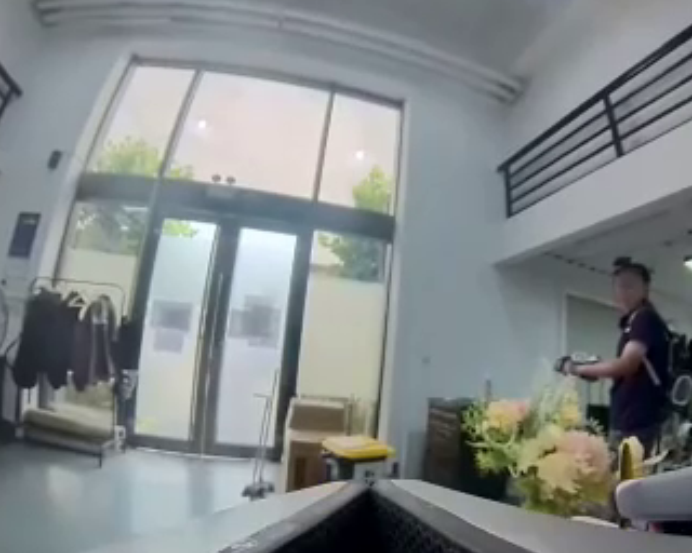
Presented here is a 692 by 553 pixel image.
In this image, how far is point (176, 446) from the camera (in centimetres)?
265.9

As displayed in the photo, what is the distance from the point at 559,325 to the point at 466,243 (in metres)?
1.660

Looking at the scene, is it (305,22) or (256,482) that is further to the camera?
(305,22)

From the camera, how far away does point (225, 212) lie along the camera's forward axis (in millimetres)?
3275

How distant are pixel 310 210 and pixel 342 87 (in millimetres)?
1825

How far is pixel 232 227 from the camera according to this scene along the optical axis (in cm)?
329.5

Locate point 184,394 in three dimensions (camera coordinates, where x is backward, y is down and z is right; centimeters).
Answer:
(-281.5, 107.6, -153.6)

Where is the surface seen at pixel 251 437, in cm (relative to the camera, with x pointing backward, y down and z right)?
(-284.7, 151.6, -91.8)

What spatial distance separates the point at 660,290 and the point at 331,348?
4.858 metres

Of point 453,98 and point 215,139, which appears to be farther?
point 453,98

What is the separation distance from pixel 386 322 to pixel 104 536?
9.595 ft

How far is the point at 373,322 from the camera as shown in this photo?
341.7 centimetres

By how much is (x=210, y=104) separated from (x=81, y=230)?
1.980m

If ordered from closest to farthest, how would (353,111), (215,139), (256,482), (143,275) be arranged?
(256,482), (143,275), (215,139), (353,111)

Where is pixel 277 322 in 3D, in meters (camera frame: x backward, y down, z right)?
(-3.174, 0.448, -0.670)

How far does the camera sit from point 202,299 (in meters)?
3.069

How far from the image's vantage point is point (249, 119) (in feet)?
11.905

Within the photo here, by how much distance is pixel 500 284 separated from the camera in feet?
11.706

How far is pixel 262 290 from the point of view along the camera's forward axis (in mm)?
3219

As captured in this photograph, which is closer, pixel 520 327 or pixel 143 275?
pixel 143 275

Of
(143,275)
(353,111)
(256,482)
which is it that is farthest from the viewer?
(353,111)

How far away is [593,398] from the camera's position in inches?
137.51

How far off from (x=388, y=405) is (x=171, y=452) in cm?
213.6
